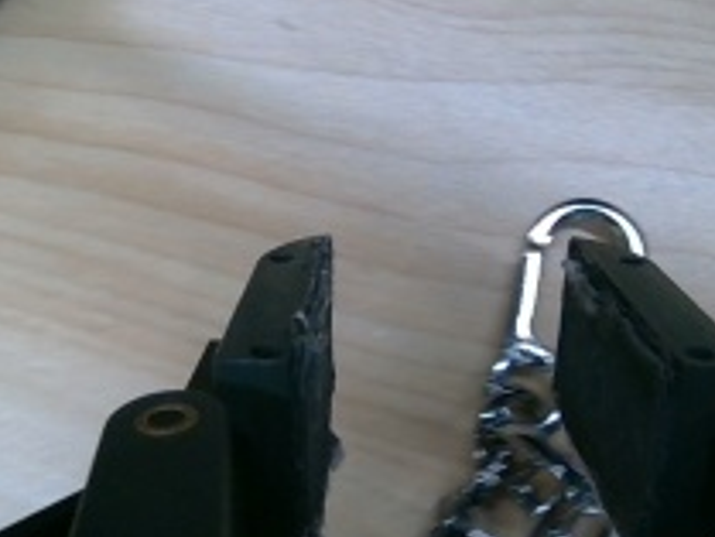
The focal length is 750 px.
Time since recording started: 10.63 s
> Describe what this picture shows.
Two dark gripper jaws are open above a pale wooden surface, with a shiny silver clip and chain partly behind the right jaw.
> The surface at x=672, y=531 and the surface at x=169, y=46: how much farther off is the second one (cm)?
7.5 cm
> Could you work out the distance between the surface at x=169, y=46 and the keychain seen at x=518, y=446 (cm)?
10.2 cm
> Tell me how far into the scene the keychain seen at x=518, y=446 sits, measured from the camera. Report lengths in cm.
13.3 cm
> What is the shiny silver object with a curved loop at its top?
A metal clip on a chain
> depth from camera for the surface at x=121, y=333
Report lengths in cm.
14.2 cm
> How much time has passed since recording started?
10.63 seconds
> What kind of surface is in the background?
It is a pale surface with a wood grain.
